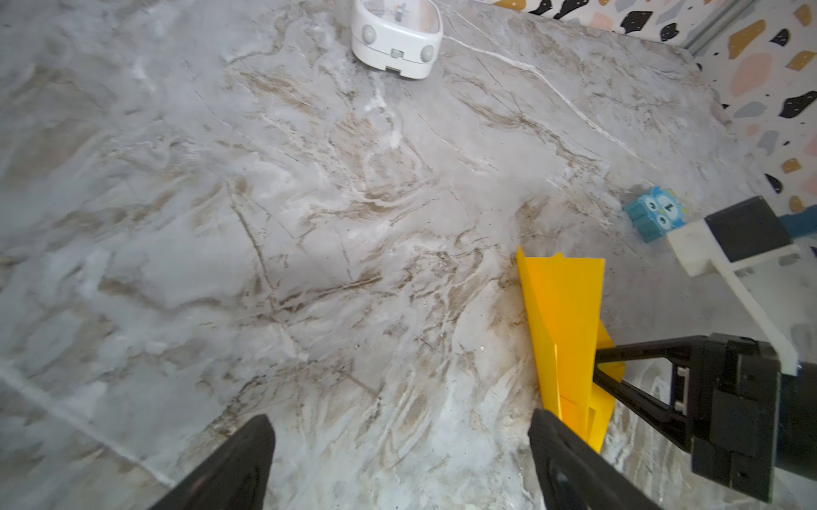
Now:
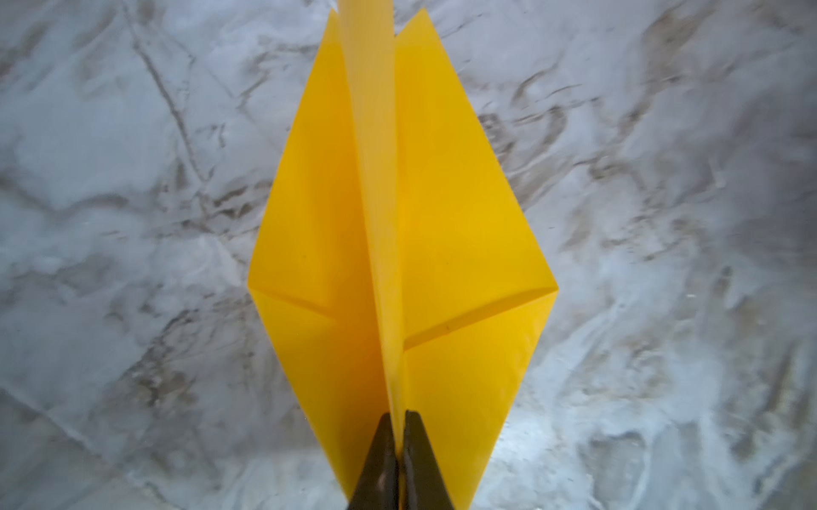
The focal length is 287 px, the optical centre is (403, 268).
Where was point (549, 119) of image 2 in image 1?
[473, 254]
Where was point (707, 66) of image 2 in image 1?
[545, 229]
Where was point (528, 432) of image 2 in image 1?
[481, 445]
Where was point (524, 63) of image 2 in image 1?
[457, 224]
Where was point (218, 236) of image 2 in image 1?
[281, 325]
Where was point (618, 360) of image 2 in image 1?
[526, 393]
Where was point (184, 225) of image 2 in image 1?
[258, 317]
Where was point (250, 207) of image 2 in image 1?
[303, 305]
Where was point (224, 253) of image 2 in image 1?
[285, 336]
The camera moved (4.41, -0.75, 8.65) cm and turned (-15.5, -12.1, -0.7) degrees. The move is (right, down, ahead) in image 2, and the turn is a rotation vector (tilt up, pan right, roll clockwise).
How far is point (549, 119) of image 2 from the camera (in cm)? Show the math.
Match in image 1: (473, 254)
Lens distortion: small, but non-square pixels can throw off triangulation
Estimated depth ~ 14.7 cm
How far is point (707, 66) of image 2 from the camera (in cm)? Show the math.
Match in image 1: (545, 229)
Lens distortion: small, but non-square pixels can throw off triangulation
Estimated depth ~ 15.6 cm
